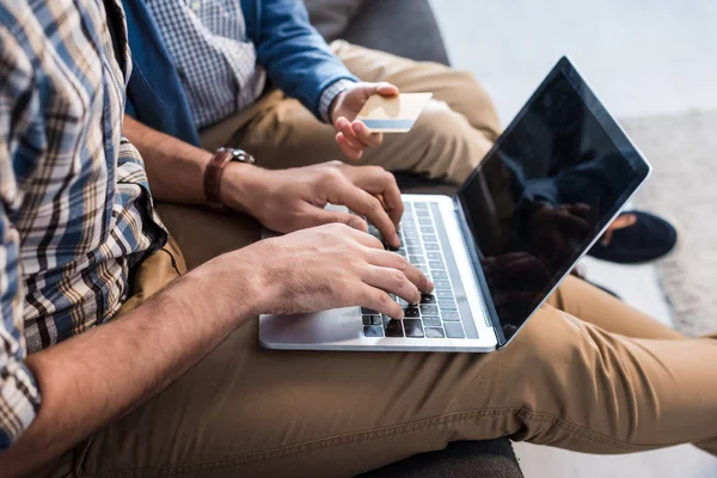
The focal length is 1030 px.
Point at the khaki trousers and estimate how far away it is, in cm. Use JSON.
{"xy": [410, 151], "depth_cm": 138.2}
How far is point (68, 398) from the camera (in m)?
0.89
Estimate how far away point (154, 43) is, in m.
1.23
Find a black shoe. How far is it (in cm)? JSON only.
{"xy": [637, 240], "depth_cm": 168.1}
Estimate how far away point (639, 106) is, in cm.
216.9
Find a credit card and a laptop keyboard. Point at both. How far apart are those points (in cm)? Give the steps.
Credit card: pixel (393, 111), depth ≈ 117.5 cm
Laptop keyboard: pixel (434, 267), depth ≈ 116.5 cm
Offset across the image ≈ 18.3 cm
Depth offset = 117.5 - 116.5 = 1.0 cm
Straight-line distance = √(offset across the image² + depth offset²) = √(18.3² + 1.0²) = 18.3 cm
